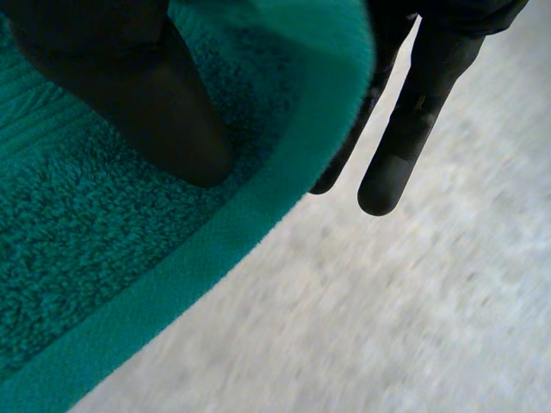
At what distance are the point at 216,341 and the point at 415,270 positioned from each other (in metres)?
0.264

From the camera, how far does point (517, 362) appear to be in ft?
1.413

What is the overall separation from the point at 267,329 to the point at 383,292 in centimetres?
15.3

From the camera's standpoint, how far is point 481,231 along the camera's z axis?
455 millimetres

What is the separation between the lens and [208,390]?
0.388m

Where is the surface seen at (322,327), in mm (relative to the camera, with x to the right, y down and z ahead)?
(61, 151, 413)

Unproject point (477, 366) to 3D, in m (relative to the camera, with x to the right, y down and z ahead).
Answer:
(0.260, 0.207, 0.425)

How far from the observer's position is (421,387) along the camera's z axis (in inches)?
16.28

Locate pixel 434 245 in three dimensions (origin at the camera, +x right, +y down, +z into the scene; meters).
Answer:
(0.213, 0.055, 0.445)

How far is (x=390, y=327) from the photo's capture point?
1.382 ft

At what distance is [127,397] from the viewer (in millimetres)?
377

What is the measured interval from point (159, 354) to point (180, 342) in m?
0.027

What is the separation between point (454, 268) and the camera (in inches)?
17.41

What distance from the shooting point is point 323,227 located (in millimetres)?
433

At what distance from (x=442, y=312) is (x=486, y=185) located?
0.187 metres

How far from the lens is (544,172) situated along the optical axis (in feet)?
1.570

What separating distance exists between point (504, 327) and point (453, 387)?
4.14 inches

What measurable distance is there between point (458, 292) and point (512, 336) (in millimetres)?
91
